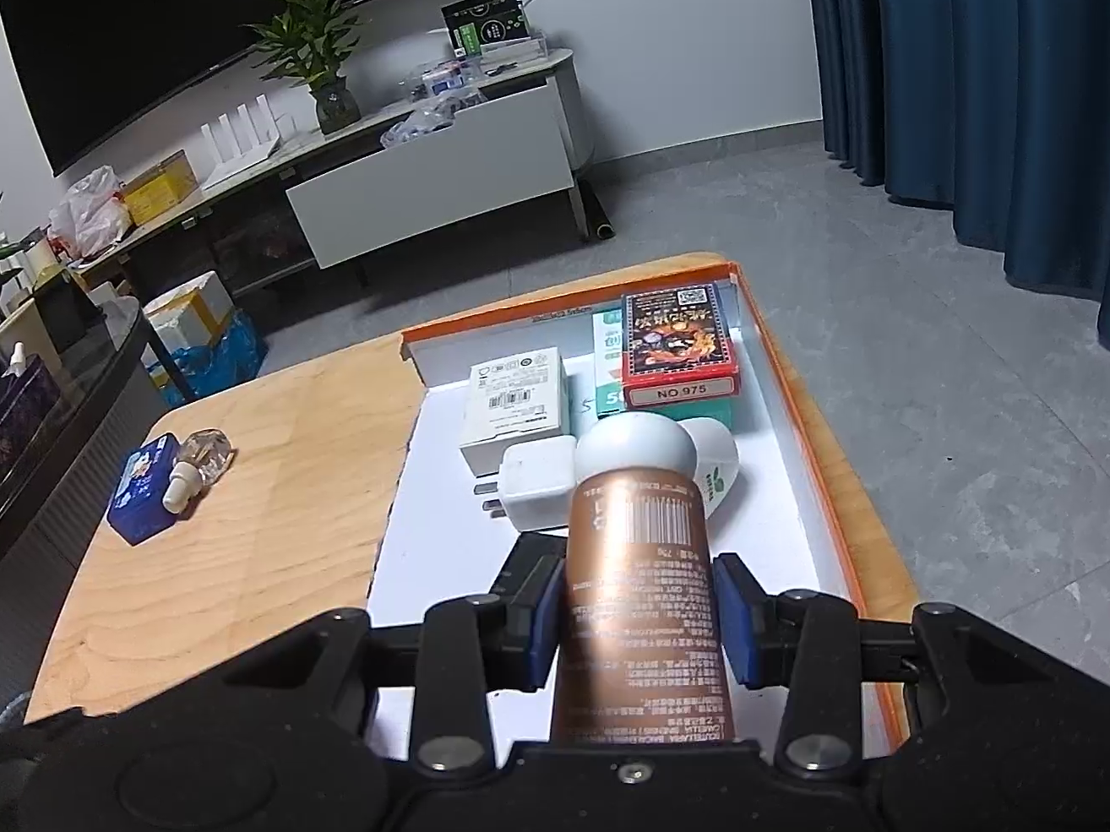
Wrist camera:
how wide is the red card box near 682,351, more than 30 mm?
Yes.

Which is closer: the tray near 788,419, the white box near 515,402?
That would be the tray.

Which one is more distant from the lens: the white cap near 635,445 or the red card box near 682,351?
The more distant is the red card box.

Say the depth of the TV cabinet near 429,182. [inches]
Roughly 47.0 in from the viewpoint.

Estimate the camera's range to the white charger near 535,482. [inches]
Maybe 11.8 in.

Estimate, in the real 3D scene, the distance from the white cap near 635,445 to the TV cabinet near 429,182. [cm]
123.8 cm or so.

